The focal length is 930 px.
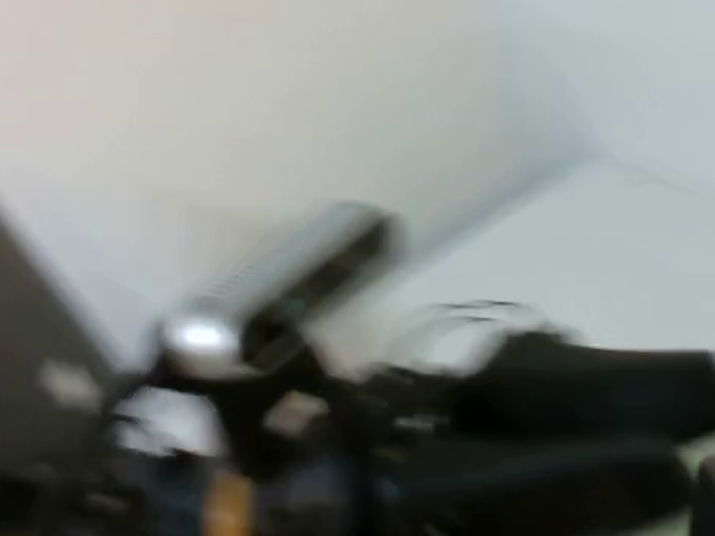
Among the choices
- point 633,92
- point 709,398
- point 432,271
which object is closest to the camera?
point 709,398

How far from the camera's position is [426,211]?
47.91 inches

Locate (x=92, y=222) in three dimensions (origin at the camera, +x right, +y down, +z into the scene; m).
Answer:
(-0.298, -0.052, 1.071)

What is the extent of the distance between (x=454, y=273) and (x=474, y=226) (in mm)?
80

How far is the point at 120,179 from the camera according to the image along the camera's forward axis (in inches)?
41.85

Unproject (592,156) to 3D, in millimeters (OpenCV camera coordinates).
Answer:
(319, -151, 1260)

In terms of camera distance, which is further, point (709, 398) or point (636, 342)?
point (636, 342)

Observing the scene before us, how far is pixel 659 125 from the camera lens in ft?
3.43

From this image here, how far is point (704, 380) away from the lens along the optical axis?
0.25 m

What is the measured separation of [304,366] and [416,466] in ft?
0.19

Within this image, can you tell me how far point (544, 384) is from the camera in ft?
0.85

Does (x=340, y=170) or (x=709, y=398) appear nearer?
(x=709, y=398)

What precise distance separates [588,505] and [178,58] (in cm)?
90.0

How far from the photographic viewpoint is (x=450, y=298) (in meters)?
1.17

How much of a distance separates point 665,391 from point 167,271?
92.7 cm

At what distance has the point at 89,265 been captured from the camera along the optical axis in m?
1.09

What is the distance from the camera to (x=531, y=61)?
1162mm

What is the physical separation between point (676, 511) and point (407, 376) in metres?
0.10

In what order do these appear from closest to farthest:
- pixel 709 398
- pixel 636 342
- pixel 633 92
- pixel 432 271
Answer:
pixel 709 398
pixel 636 342
pixel 633 92
pixel 432 271

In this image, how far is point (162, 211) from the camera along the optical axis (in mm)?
1094

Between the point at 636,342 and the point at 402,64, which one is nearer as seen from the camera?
the point at 636,342

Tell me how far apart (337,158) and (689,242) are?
0.42 meters

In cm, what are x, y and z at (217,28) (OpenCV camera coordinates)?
(-15.3, -26.2, 103.8)
